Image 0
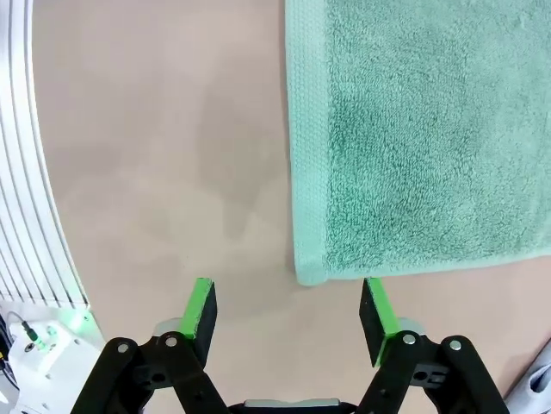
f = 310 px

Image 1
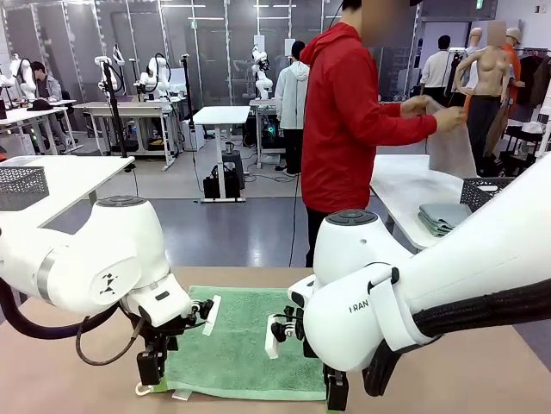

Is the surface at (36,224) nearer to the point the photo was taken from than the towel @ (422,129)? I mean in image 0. No
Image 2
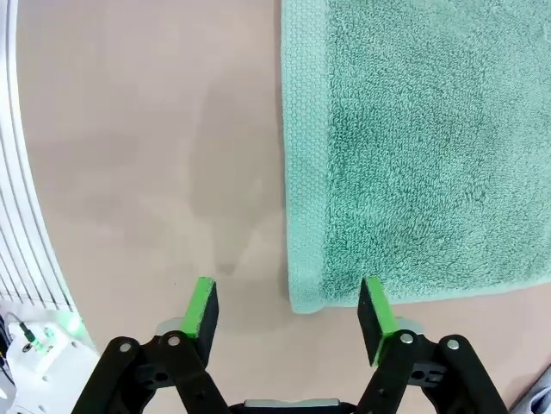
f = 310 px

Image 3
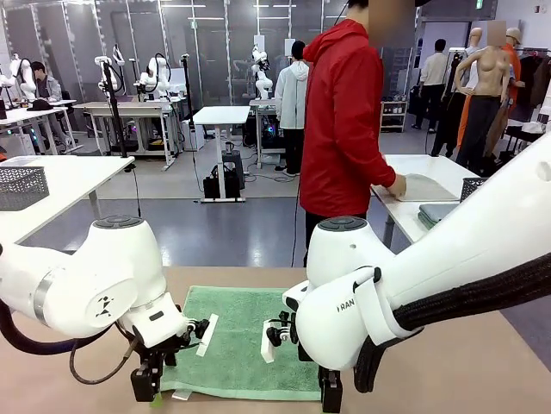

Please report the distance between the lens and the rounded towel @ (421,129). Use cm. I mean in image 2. It's 13cm away.
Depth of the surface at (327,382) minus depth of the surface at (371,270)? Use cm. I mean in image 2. The surface at (327,382) sits 4cm further back.
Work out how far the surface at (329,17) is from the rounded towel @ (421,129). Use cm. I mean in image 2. roughly 6cm
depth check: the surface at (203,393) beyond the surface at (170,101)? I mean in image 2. No
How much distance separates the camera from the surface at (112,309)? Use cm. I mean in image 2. Around 18cm.
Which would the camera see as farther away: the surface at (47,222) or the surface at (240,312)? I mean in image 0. The more distant is the surface at (47,222).
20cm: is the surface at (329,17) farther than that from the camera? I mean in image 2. No
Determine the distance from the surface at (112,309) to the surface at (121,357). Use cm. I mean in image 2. About 11cm.
